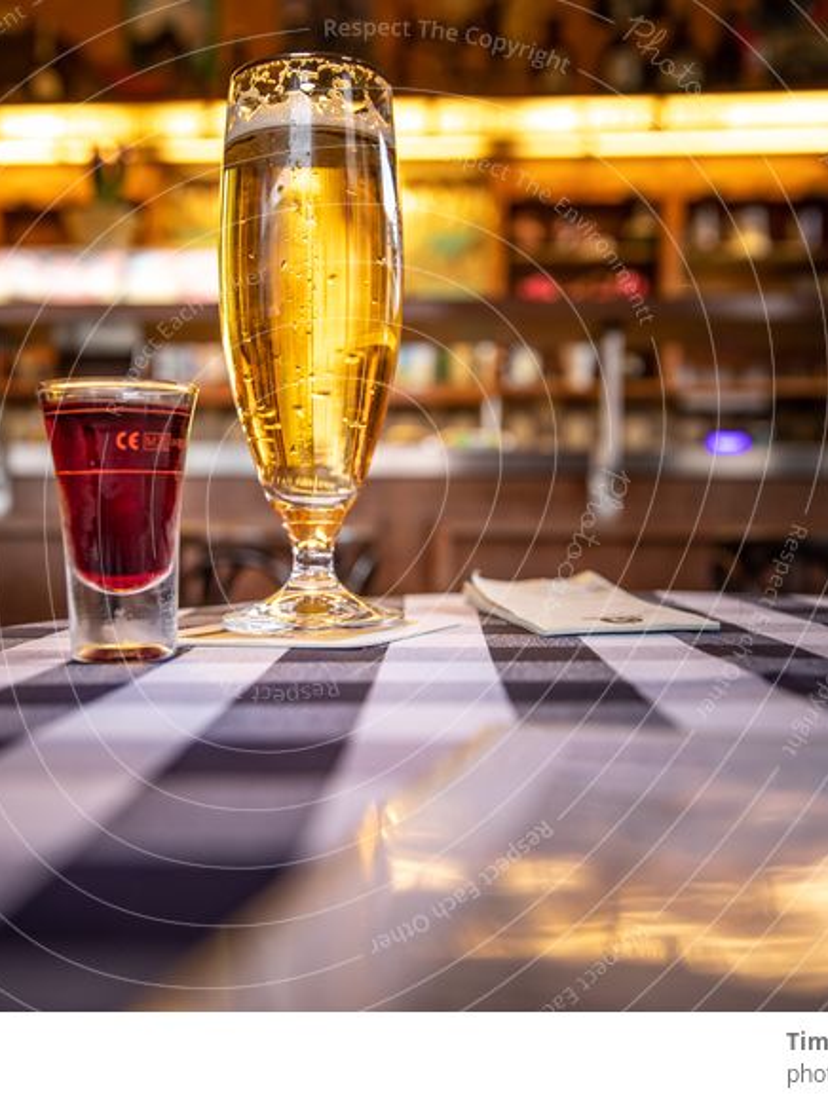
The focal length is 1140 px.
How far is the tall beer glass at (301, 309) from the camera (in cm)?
51.7
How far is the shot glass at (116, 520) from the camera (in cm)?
42.1
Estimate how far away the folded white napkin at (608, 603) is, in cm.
55.2
